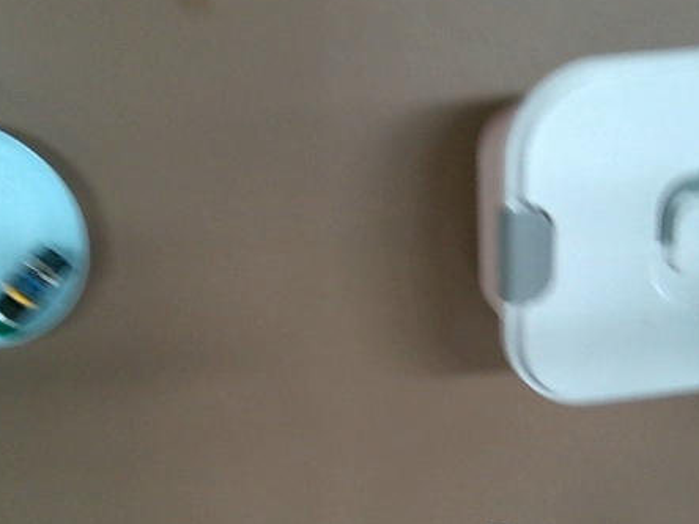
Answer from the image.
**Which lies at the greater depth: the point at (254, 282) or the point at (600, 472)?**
the point at (600, 472)

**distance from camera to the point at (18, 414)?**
0.545 m

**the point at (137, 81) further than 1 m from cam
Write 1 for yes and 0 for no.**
0

